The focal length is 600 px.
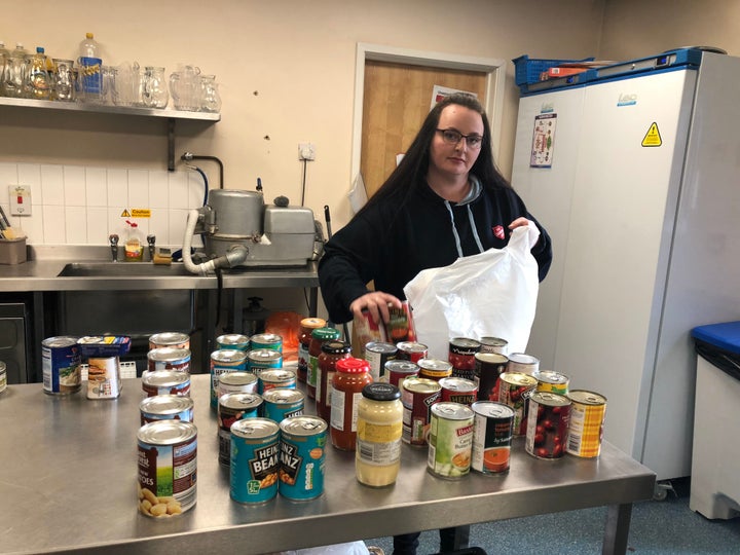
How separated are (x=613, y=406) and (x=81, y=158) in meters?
2.74

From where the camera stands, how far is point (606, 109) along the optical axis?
2672 millimetres

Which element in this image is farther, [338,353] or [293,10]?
[293,10]

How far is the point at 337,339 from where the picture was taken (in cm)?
121

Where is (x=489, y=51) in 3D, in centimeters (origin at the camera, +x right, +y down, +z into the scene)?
(69, -130, 344)

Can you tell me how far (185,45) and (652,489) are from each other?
111 inches

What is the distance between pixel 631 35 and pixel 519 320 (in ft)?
8.75

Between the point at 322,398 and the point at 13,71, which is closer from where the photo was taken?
the point at 322,398

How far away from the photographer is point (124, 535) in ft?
2.62

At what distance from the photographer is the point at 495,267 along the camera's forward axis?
1.45 m

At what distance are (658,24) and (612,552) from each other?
3.00 metres

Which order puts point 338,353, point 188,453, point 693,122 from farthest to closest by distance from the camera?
point 693,122, point 338,353, point 188,453

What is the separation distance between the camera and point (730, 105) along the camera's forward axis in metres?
2.32

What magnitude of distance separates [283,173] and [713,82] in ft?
6.61

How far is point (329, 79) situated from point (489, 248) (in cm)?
184

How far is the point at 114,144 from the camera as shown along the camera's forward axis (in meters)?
2.96

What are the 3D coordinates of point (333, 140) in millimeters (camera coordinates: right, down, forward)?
(-200, -751, 3273)

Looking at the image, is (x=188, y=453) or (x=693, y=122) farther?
(x=693, y=122)

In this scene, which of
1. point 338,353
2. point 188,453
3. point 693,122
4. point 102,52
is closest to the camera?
point 188,453

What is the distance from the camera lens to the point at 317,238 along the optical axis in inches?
119

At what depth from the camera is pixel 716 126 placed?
2.33 m

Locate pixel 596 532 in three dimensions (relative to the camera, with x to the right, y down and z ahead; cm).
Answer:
(87, 98, 229)

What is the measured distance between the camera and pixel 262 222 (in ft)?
9.33
